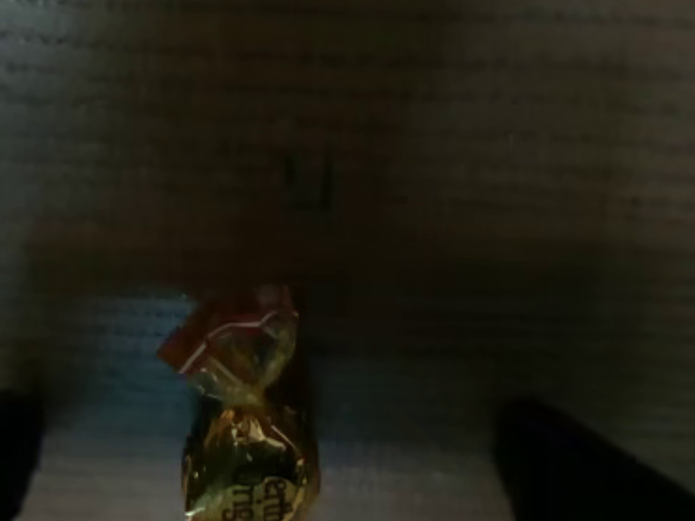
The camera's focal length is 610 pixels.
L/R offset to the gold-wrapped candy seen at (243, 434):
left by 0.004 m
